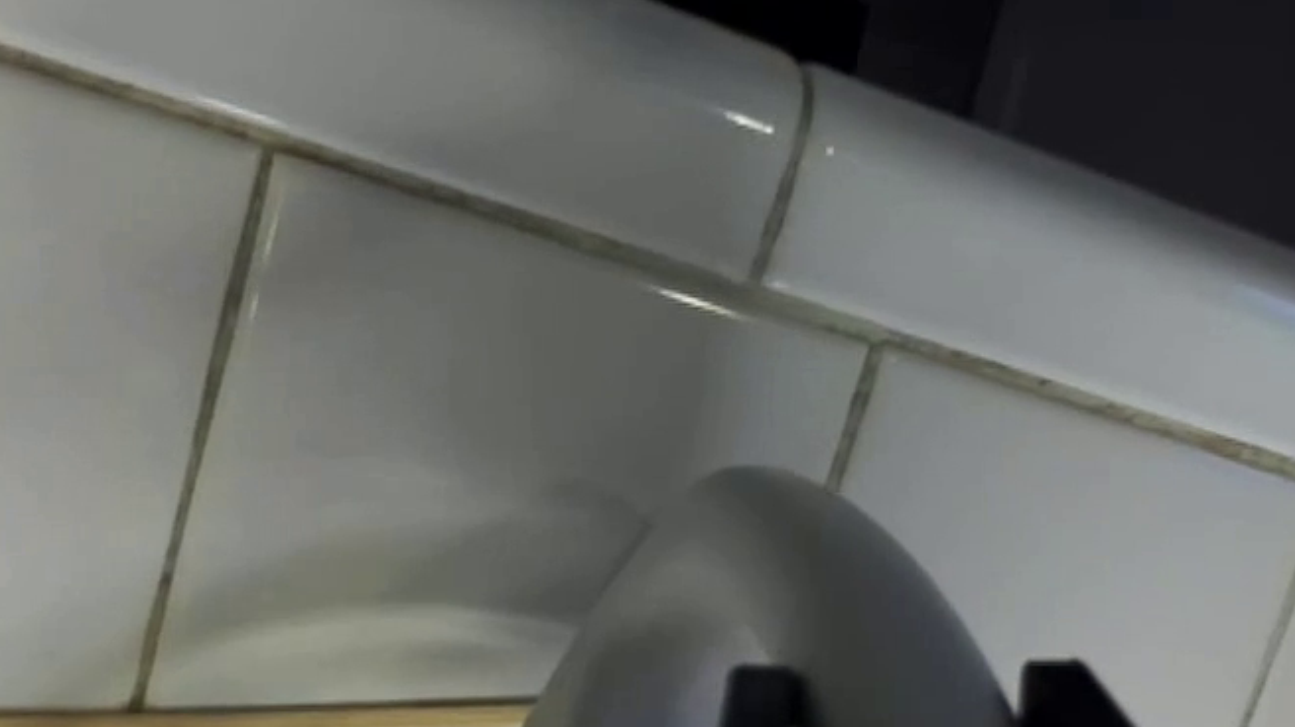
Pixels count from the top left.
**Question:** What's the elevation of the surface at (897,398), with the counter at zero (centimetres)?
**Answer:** About 0.0 cm

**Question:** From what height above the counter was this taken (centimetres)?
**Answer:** About 24.6 cm

